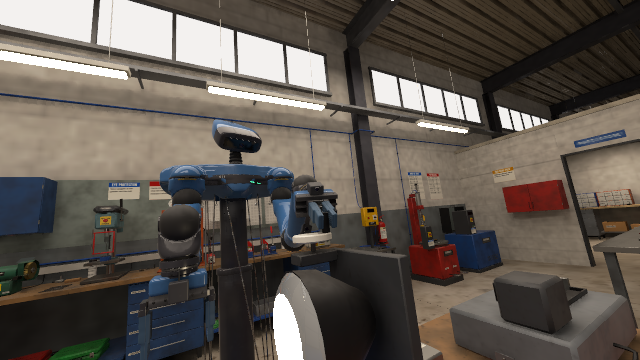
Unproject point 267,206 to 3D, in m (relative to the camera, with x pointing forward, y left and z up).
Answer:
(3.645, 0.820, -0.414)

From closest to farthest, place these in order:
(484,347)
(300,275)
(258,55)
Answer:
(300,275) < (484,347) < (258,55)

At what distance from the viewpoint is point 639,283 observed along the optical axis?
3240mm

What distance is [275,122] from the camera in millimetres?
4036

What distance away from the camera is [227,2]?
405.1cm

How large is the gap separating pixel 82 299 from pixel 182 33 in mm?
3727

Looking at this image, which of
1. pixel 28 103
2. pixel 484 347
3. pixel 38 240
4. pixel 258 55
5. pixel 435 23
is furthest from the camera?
pixel 435 23

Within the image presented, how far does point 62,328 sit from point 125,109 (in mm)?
2552

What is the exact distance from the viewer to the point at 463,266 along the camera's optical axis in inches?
185.67

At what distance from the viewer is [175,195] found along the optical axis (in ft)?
3.213

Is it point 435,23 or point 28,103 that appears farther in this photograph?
point 435,23

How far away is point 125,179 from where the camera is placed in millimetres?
2916

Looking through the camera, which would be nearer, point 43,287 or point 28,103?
point 43,287

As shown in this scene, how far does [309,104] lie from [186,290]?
3.007 metres

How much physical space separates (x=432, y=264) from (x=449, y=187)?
264.1 centimetres

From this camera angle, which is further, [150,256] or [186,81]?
[186,81]

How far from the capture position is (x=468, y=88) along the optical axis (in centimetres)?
744.1

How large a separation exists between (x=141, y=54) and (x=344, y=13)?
12.186 feet

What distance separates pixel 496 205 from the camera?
5514 mm

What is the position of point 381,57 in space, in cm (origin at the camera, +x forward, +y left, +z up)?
(571.4, -150.6, 299.9)

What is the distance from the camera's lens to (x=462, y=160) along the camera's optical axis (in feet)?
20.369

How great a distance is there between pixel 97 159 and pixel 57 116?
63.1 cm

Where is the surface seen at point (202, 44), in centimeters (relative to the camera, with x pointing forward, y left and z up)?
(369.3, 185.9, 214.3)
